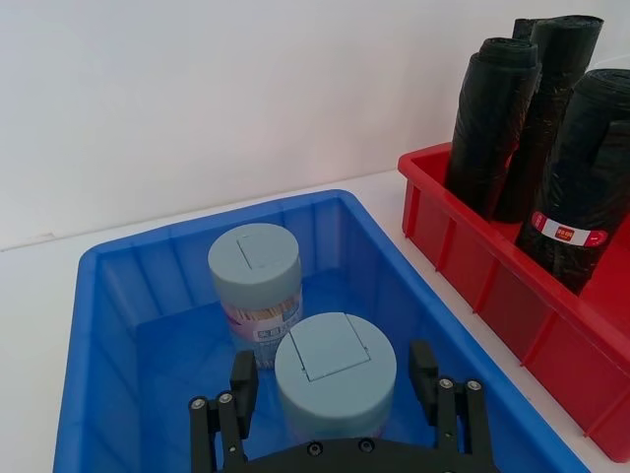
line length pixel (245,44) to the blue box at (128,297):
209 millimeters.
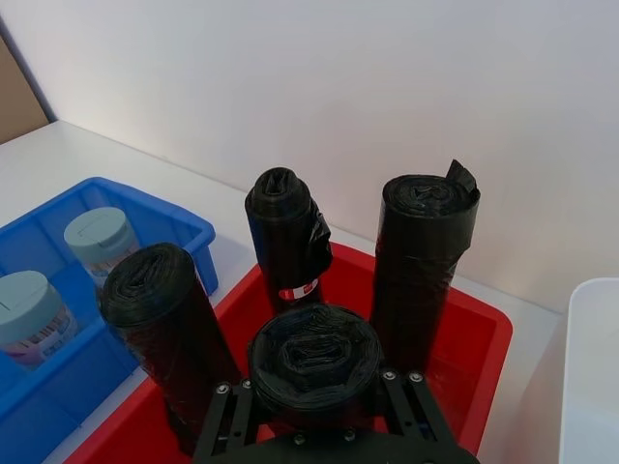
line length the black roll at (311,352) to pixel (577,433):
231 millimeters.
